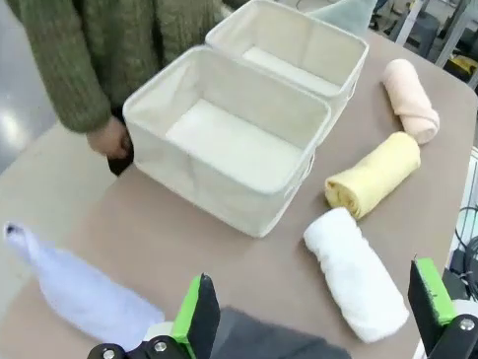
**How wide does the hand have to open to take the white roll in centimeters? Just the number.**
9.1

